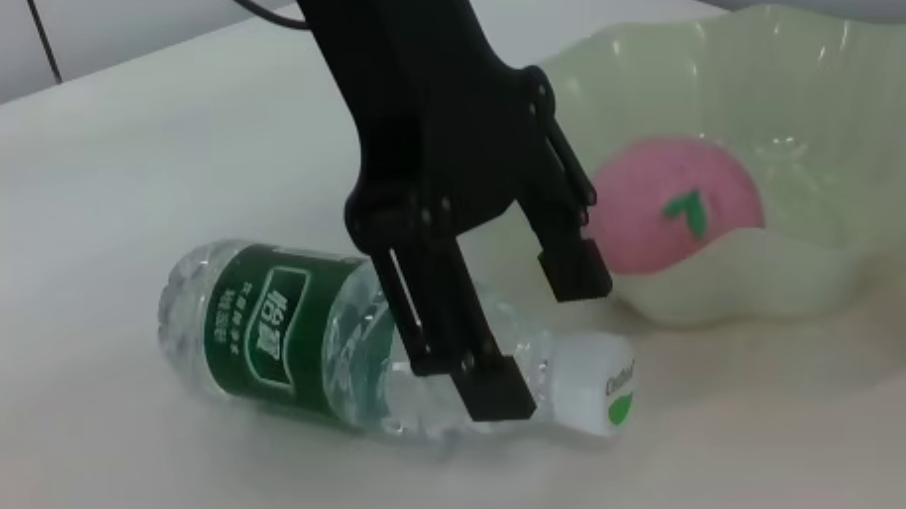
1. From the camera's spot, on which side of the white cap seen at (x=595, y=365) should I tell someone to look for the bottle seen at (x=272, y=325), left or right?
Left
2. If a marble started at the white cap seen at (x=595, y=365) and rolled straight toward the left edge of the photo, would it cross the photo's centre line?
Yes
